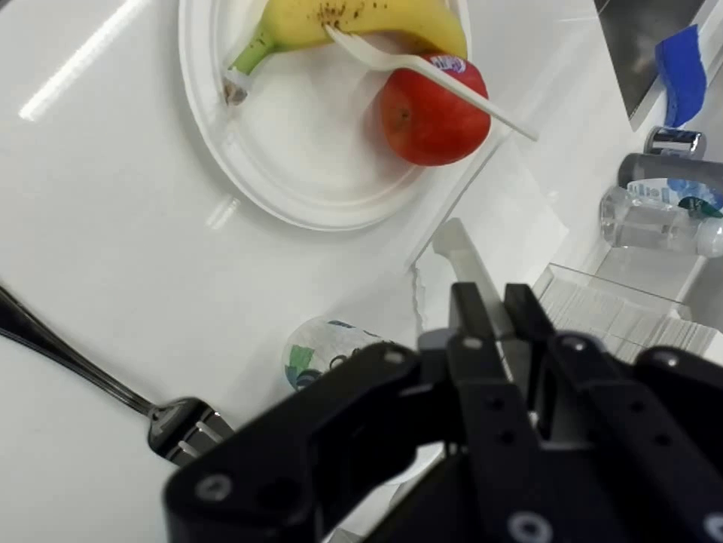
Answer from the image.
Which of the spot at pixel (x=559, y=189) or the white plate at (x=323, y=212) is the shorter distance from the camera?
white plate at (x=323, y=212)

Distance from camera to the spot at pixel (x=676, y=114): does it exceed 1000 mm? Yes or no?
No.

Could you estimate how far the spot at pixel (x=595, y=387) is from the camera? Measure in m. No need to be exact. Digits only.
0.10

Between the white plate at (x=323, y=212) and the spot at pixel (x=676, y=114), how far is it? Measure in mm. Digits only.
556

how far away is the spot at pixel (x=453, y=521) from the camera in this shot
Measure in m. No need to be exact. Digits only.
0.08

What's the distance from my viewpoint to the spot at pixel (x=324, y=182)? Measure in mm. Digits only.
391

